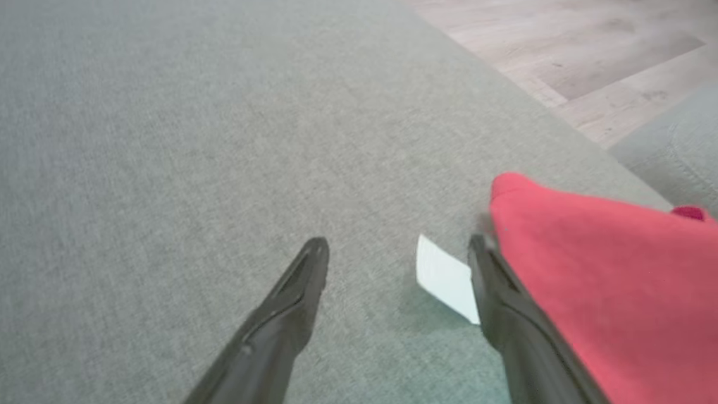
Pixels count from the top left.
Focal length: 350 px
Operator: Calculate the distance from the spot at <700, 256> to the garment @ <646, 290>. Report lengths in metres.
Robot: approx 0.020 metres
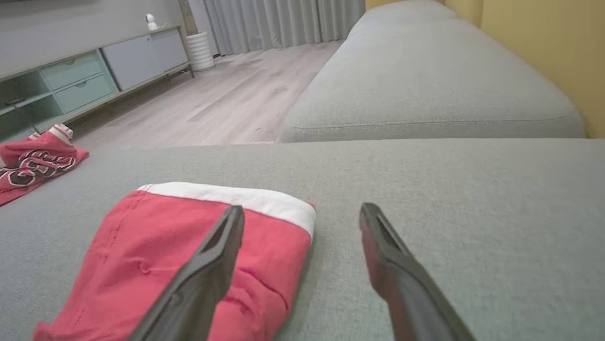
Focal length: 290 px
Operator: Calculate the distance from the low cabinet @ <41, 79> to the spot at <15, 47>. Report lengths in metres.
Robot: approx 0.428 metres
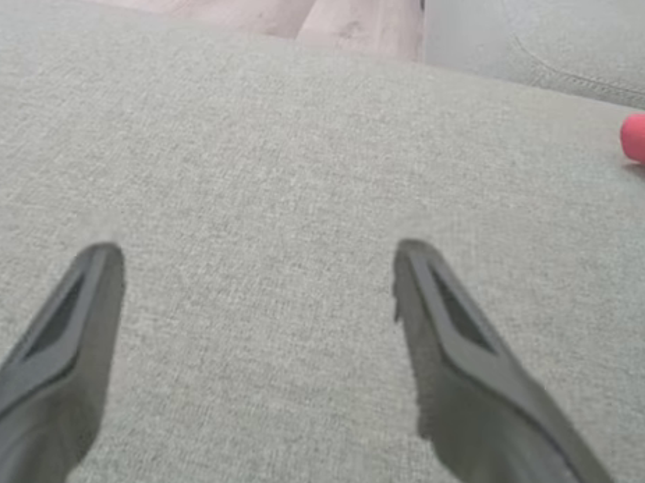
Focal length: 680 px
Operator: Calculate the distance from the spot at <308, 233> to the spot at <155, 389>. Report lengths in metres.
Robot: approx 0.090 metres
